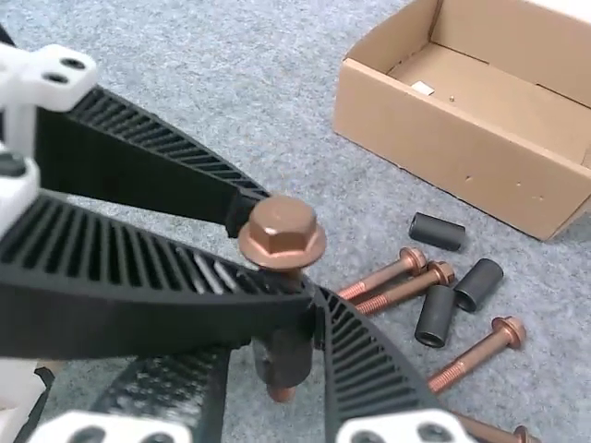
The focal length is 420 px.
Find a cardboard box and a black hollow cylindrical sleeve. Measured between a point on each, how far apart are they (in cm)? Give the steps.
Cardboard box: at (500, 136), depth: about 25.9 cm
Black hollow cylindrical sleeve: at (428, 230), depth: about 28.1 cm
Gap in the image plane: about 6.9 cm
Depth gap = 28.1 - 25.9 = 2.2 cm
Total distance = sqrt(gap in the image plane^2 + depth gap^2) = sqrt(6.9^2 + 2.2^2) = 7.2 cm
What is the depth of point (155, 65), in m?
0.39
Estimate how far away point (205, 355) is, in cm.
9.9
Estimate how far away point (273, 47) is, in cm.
41.0
